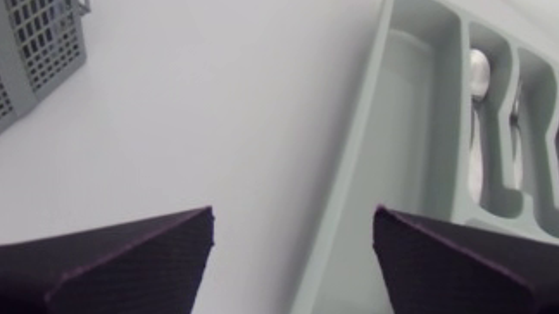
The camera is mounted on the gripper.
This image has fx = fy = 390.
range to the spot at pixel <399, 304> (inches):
4
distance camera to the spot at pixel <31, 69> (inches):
10
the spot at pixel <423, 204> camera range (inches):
11
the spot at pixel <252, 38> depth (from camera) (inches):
14
